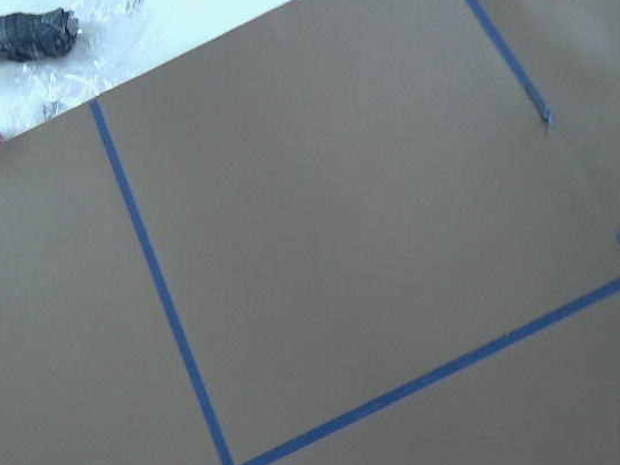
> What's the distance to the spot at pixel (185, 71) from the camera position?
around 54.6 cm
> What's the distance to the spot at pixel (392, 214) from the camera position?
around 49.3 cm
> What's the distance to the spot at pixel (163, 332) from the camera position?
around 48.4 cm
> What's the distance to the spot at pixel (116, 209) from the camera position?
around 51.6 cm
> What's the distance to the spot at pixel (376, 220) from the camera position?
around 49.4 cm
